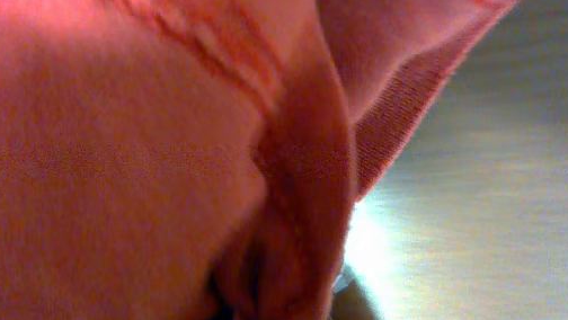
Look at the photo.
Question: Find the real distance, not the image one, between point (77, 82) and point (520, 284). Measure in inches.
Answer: 5.3

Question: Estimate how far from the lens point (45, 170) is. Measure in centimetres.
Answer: 8.8

